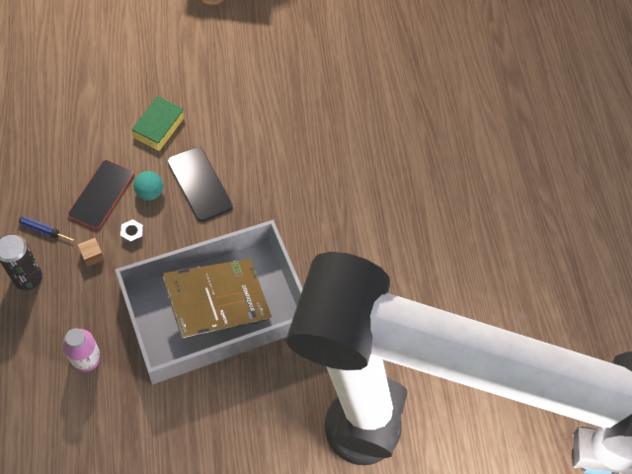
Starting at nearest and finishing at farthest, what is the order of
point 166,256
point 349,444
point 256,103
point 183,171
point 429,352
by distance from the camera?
point 429,352 < point 349,444 < point 166,256 < point 183,171 < point 256,103

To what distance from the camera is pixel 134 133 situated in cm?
153.6

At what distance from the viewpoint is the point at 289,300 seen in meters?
1.435

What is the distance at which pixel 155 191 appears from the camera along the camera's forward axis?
146.0cm

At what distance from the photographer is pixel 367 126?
1.631 meters

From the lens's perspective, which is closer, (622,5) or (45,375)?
(45,375)

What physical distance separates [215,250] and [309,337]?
1.961 feet

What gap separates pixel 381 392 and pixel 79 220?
69.7 centimetres

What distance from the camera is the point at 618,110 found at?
1726mm

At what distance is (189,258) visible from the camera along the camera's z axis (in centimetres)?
141.2

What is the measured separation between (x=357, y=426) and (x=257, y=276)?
0.378 metres

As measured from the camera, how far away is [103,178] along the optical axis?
1498 mm

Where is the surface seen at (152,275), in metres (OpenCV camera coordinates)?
(-0.303, 0.071, 1.414)

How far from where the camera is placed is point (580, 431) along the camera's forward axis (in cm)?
108.3

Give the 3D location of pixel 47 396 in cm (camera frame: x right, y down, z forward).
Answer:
(-46.2, 27.5, 131.1)

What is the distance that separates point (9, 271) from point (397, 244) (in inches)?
28.38

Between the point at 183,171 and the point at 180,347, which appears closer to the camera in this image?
the point at 180,347
